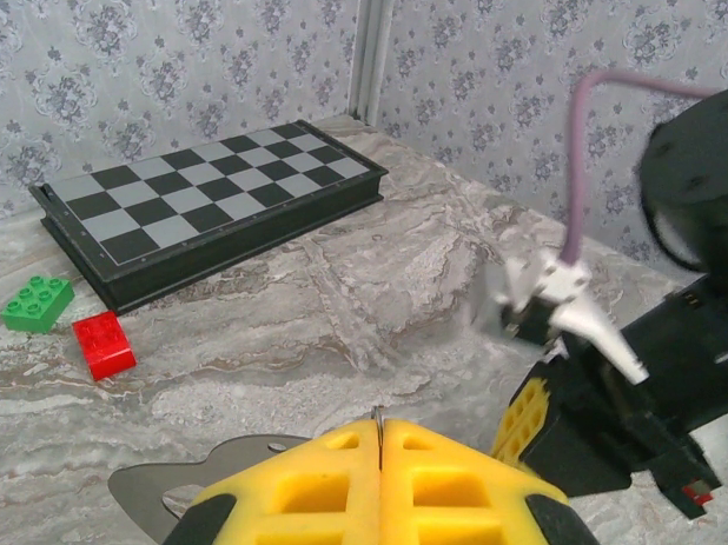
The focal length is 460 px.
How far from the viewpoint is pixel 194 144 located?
664 mm

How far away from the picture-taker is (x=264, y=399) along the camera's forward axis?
1.220 ft

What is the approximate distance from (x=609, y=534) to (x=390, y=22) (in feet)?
2.54

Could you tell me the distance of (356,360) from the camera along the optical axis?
41.4 cm

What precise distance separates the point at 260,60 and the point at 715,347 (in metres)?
0.66

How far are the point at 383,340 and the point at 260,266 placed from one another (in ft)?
0.51

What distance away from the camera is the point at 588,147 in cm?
65.4

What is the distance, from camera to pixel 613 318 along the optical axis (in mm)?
503

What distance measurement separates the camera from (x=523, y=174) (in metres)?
0.74

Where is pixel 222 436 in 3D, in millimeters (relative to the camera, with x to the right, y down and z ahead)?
(-106, 122, 344)

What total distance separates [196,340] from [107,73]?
34.4 cm

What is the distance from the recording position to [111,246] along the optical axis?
42.4 cm

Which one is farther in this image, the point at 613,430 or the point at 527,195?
the point at 527,195

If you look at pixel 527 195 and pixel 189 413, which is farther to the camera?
pixel 527 195

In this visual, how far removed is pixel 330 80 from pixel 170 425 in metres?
0.65

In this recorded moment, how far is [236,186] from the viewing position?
528mm

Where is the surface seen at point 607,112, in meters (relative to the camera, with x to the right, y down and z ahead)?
(0.331, -0.218, 0.620)

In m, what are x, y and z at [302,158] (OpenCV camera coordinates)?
(-0.080, -0.147, 0.597)

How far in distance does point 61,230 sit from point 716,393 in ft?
1.67

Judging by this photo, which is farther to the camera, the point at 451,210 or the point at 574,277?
the point at 451,210

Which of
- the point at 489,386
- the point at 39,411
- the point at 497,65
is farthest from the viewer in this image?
the point at 497,65

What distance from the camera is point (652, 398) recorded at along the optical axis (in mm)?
211

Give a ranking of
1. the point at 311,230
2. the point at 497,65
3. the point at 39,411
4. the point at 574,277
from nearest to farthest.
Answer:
the point at 574,277 → the point at 39,411 → the point at 311,230 → the point at 497,65
